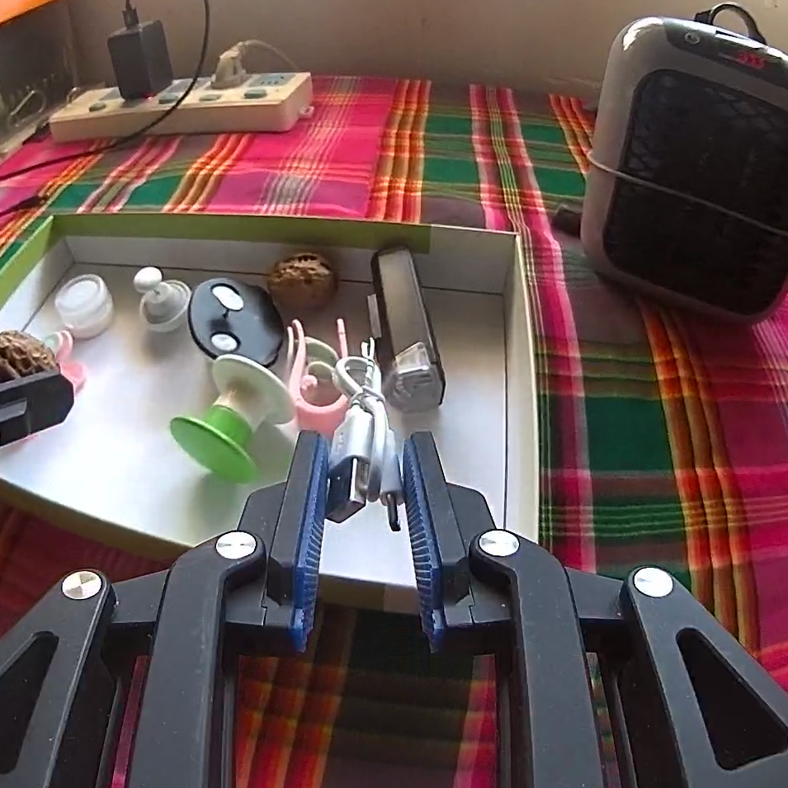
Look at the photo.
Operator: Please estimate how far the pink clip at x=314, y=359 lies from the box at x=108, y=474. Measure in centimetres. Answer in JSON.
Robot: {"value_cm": 9.2}
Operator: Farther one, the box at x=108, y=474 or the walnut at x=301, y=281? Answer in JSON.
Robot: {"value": "walnut"}
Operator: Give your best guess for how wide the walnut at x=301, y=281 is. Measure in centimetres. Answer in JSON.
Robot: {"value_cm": 2.9}
